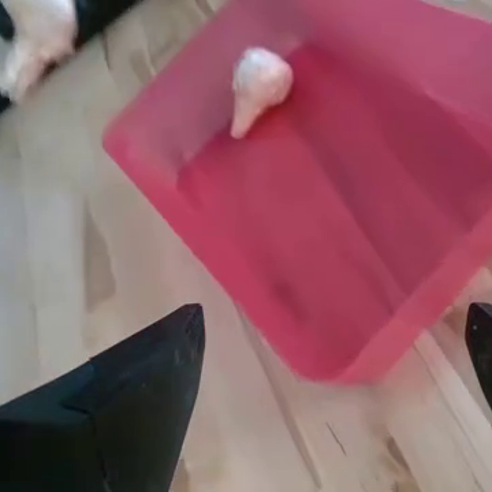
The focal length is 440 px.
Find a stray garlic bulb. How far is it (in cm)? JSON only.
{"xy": [261, 74], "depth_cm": 32.1}
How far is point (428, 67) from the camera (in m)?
0.287
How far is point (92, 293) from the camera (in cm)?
35.4
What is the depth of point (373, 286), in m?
0.261
